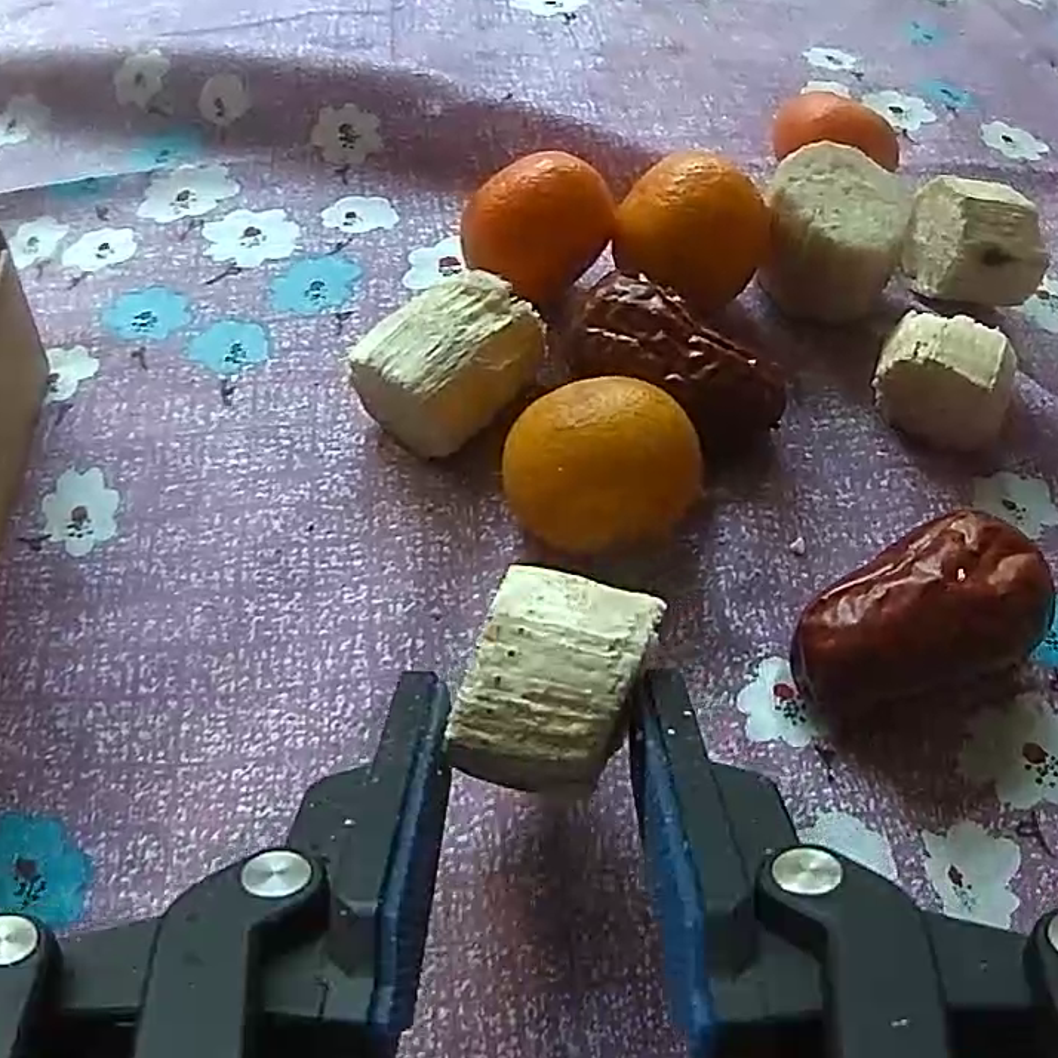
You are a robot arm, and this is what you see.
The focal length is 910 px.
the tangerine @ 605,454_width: 3.4 cm
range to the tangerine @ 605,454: 14.9 cm
